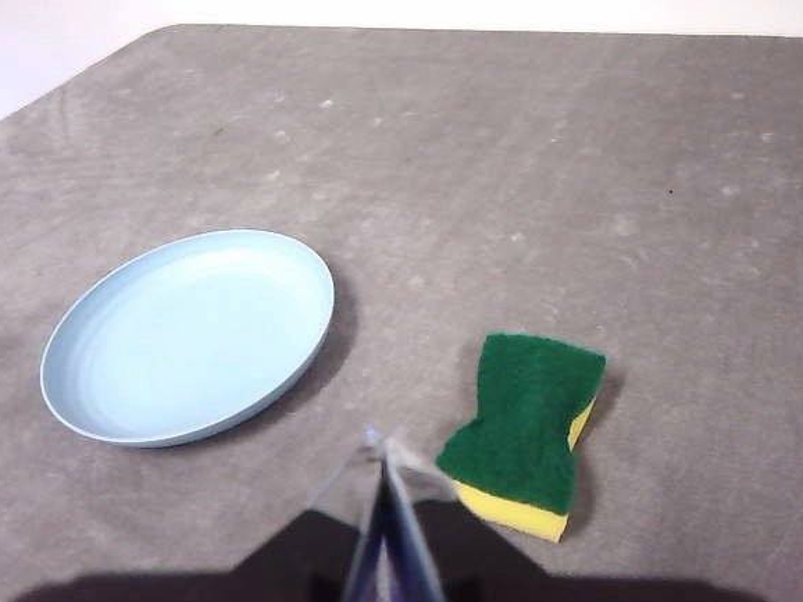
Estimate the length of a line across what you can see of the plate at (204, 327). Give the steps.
Physical size ≈ 19.9 cm
Opposite edges: (50, 409), (328, 270)
Size in pixels = √((328 - 50)² + (409 - 270)²) = 311 px
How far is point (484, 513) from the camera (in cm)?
30.8
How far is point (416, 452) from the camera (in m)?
0.36
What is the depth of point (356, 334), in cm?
43.1
